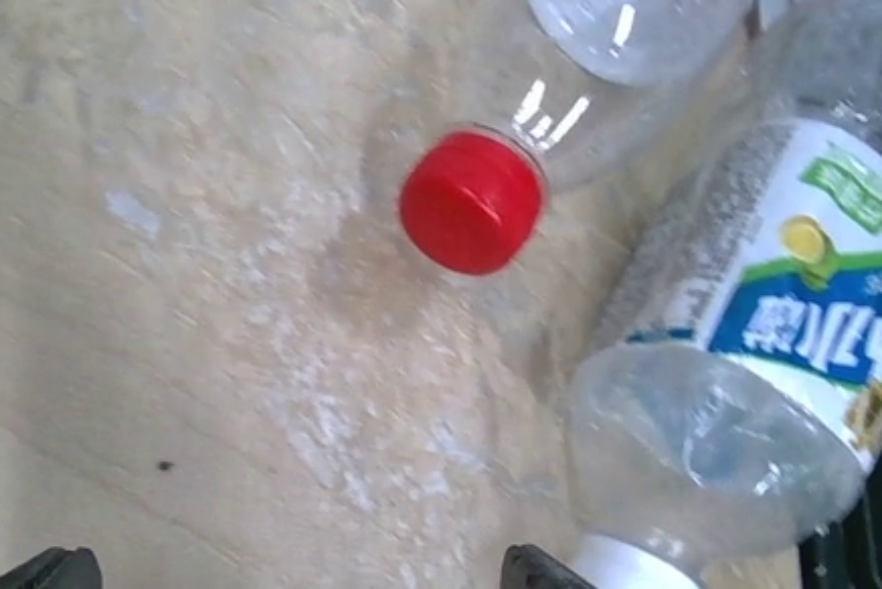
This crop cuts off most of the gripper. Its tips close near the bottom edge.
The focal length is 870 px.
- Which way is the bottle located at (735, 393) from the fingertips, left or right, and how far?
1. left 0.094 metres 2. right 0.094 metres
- 2. right 0.094 metres
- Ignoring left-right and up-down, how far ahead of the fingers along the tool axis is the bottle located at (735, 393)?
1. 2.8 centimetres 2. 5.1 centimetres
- 2. 5.1 centimetres
